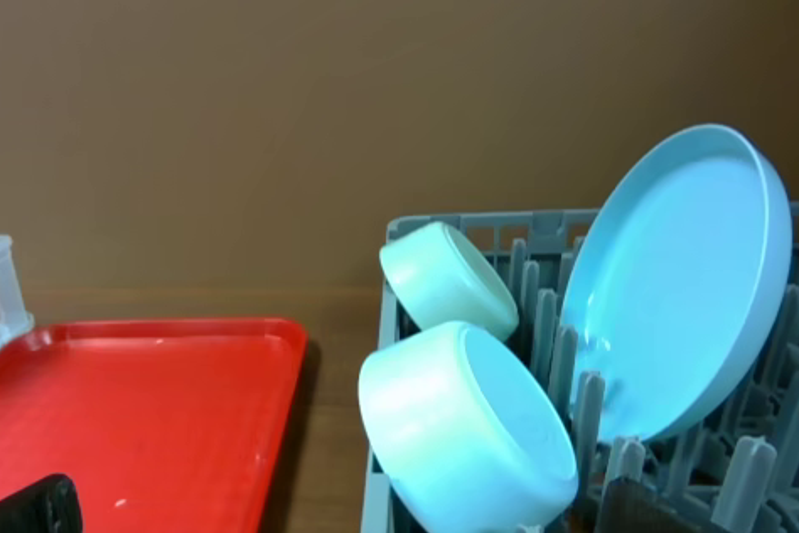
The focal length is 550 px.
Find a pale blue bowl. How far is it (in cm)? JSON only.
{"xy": [685, 258], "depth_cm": 31.6}
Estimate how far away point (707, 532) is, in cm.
7.2
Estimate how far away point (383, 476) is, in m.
0.22
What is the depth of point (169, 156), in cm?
60.4
